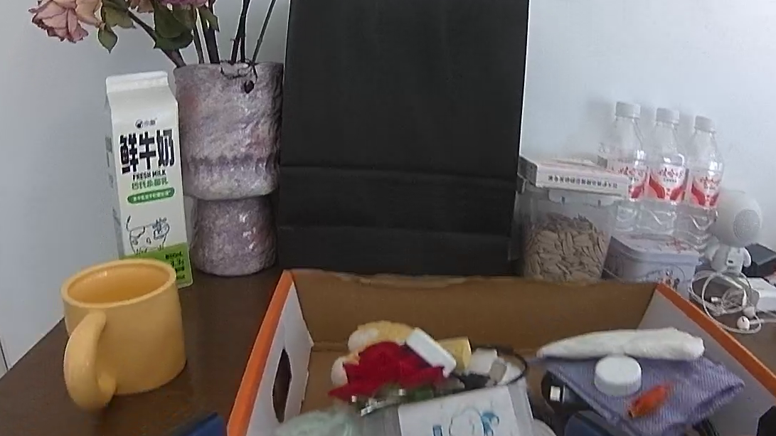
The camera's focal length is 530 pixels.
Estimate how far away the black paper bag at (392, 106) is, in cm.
55.7
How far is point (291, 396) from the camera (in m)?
0.345
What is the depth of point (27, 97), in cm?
60.1
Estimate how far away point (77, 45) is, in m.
0.580
